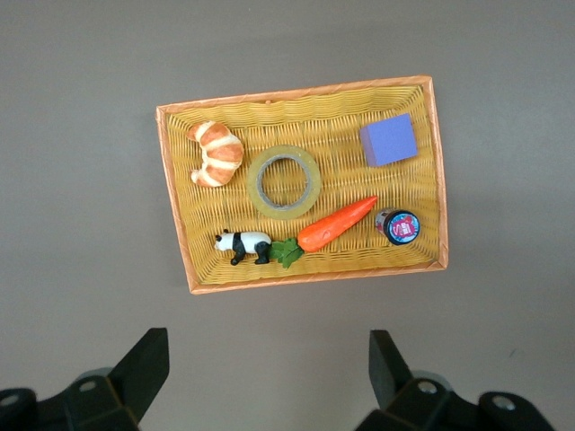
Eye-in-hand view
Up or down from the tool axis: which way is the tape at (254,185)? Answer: It's up in the gripper's frame.
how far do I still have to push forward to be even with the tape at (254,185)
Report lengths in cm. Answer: 36.1 centimetres forward.
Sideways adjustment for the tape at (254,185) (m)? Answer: Around 0.043 metres left.
